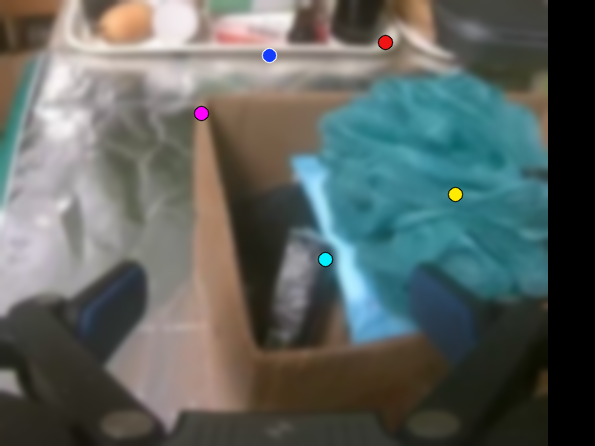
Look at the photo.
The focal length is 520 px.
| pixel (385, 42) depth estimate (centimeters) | 64.0 |
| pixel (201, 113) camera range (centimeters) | 27.8 |
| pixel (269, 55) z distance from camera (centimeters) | 60.6 |
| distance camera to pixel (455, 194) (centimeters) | 17.3 |
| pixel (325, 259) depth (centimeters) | 25.8 |
